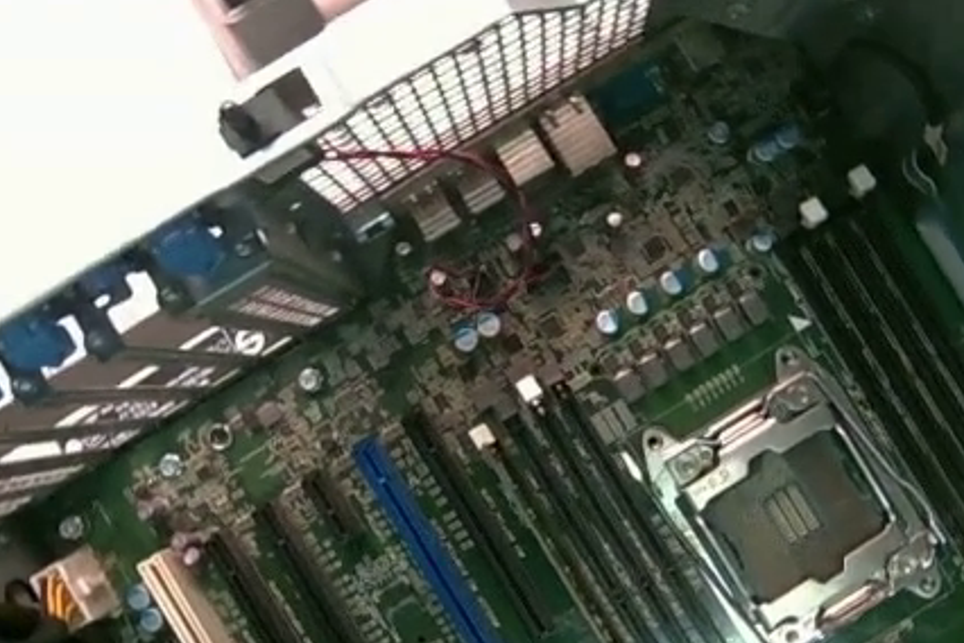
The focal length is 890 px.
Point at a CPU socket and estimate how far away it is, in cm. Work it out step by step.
Pixel: (797, 517)
Edges: (735, 412), (861, 613)
Span in pixels = √((861 - 735)² + (613 - 412)²) = 237 px
True span ≈ 8.4 cm
Distance from the camera = focal length × true span / span in pixels = 890 × 8.4 / 237 = 31.5 cm
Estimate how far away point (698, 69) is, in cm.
30.1
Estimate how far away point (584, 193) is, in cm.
32.2
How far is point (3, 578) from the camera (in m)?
0.30
